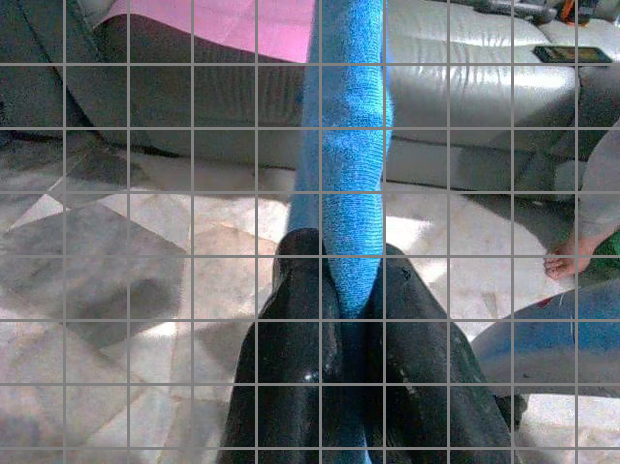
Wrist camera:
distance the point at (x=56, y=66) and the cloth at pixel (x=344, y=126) I get 46.3 in.
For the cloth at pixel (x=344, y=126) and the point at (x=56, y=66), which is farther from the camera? The point at (x=56, y=66), it's more distant.
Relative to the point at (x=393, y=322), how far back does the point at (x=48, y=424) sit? The gap is 26.7 in.
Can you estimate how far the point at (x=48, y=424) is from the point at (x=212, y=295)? I'd say 15.3 in.
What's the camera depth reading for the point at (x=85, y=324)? 34.0 in.
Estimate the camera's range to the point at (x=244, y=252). Looks like 40.2 in.
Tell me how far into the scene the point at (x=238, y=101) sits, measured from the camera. Approximately 37.9 in.
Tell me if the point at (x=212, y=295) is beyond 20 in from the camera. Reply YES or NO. YES
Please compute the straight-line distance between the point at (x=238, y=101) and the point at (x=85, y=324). 24.4 in or so.
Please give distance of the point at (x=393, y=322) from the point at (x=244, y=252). About 38.5 in.
